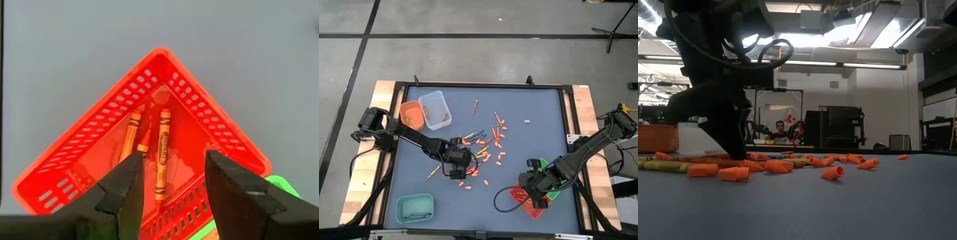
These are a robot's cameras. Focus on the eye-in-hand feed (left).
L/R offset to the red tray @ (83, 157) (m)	0.075 left
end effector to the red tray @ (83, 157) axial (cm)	11.5
